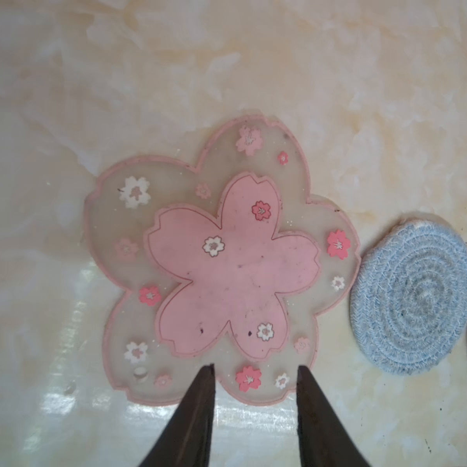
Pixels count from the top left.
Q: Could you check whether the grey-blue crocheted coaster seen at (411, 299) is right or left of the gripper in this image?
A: right
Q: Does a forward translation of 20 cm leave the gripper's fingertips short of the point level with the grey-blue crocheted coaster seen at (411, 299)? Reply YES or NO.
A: NO
